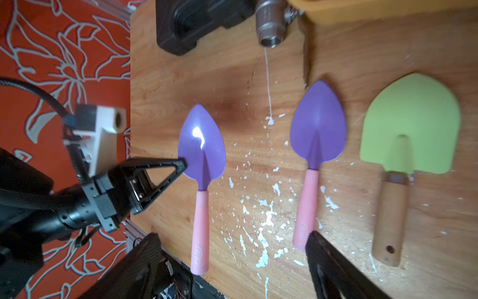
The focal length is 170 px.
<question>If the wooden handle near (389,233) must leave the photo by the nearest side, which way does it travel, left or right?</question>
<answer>Right</answer>
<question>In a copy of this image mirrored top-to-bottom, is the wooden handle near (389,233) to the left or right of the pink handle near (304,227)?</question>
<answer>Right</answer>
